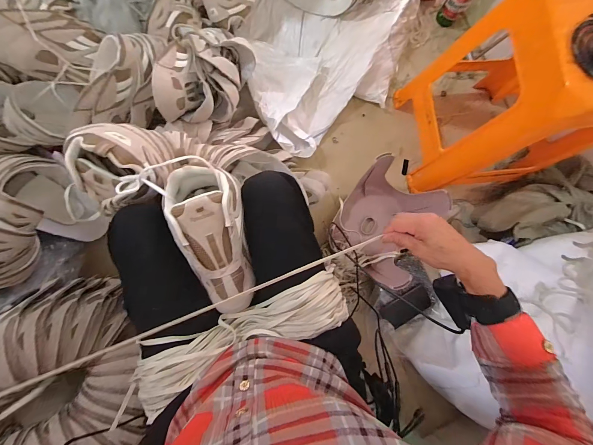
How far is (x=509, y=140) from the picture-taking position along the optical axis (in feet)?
1.987

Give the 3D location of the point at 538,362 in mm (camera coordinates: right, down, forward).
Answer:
(263, 152, 294)

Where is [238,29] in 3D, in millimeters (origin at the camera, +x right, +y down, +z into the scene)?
(-194, -647, 910)

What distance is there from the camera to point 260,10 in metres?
0.908

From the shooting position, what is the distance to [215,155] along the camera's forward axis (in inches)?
23.23

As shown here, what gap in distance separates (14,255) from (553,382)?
94.1 centimetres

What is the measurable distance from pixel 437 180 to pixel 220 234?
72.8 centimetres

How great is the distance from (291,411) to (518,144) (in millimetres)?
697

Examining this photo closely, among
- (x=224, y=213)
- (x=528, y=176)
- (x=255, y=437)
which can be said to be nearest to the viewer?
(x=255, y=437)

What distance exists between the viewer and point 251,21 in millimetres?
916

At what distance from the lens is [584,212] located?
0.807m

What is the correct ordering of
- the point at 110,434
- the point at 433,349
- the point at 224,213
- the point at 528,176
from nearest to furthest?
the point at 224,213 → the point at 110,434 → the point at 433,349 → the point at 528,176

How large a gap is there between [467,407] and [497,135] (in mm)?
686

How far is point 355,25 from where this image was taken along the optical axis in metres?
0.862

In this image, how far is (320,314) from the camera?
0.444 m

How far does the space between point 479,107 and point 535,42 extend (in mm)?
570

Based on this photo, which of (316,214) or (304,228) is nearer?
(304,228)

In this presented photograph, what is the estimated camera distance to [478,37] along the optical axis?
0.618 meters

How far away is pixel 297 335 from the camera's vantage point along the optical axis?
432 mm

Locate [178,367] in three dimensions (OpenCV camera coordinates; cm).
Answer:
(-17.9, 22.0, 41.1)

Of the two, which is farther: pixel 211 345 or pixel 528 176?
pixel 528 176

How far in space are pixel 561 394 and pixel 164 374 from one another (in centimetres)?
49.3
